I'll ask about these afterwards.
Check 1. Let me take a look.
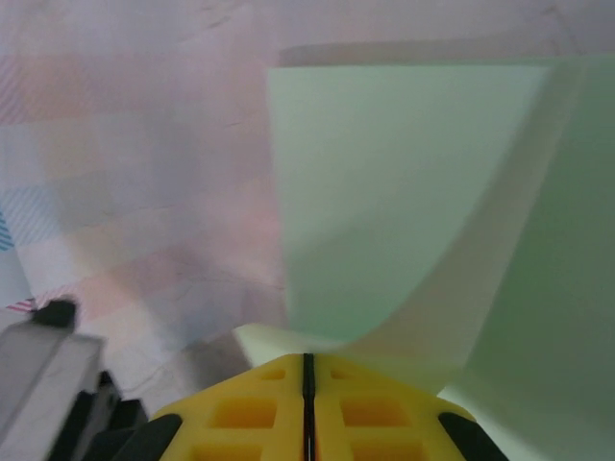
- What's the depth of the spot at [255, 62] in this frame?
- 99 mm
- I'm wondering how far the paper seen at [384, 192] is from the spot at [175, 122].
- 87 mm
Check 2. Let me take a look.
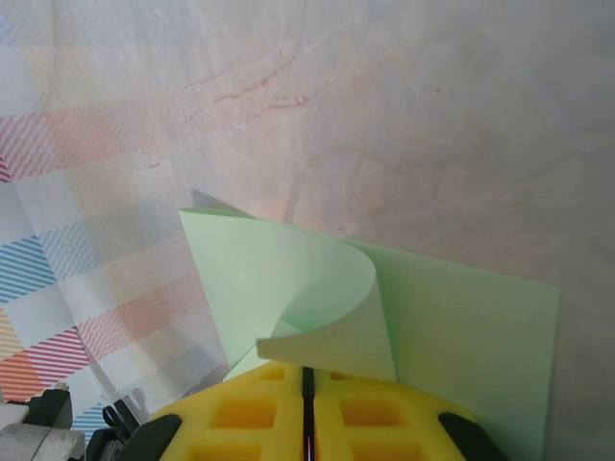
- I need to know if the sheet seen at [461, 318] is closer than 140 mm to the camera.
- yep
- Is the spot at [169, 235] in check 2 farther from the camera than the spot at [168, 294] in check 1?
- nope
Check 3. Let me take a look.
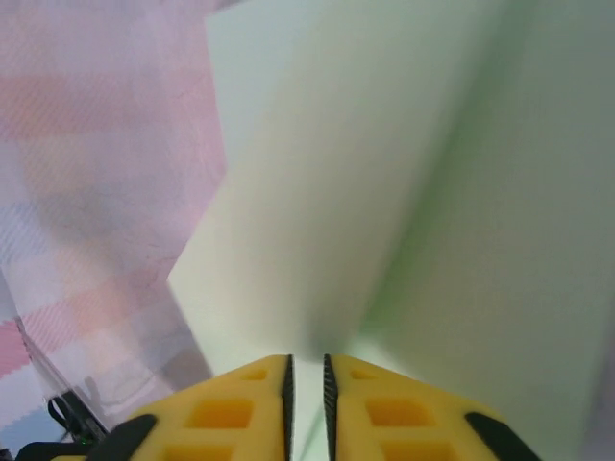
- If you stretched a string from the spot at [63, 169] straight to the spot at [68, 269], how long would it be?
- 99 mm
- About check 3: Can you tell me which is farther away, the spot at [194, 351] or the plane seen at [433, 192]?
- the spot at [194, 351]
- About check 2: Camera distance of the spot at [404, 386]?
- 72 mm
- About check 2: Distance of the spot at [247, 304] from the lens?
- 106 mm
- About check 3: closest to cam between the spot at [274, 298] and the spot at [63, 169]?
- the spot at [274, 298]
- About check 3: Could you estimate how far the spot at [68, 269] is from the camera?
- 284 mm
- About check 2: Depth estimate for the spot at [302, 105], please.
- 65 mm
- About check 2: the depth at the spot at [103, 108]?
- 139 mm
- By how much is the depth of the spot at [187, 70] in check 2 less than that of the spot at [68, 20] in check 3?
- 67 mm
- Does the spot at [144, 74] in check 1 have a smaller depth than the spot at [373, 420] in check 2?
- nope
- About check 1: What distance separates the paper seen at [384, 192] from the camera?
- 85 mm
